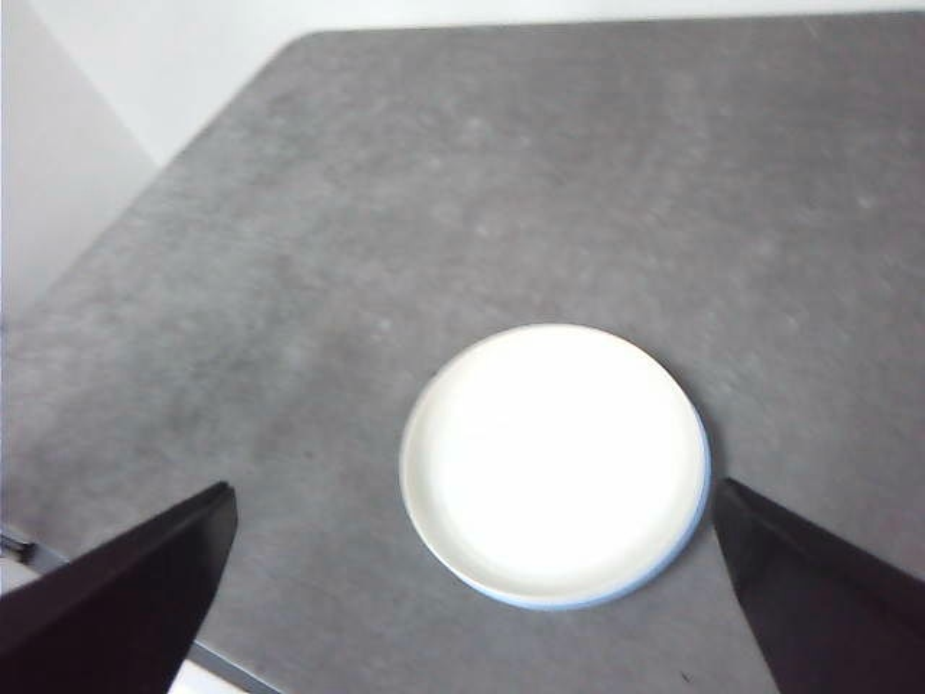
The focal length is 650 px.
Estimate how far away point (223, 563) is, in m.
0.12
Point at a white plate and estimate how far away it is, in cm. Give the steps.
Pixel: (554, 473)
Opposite edges: (451, 570), (657, 364)
Apparent size = √((657 − 451)² + (570 − 364)²) = 291 px
Physical size ≈ 20.0 cm
Depth = focal length × physical size ÷ apparent size = 650 × 20.0 ÷ 291 = 44.7 cm
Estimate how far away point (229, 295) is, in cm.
68.2
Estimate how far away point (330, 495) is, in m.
0.51
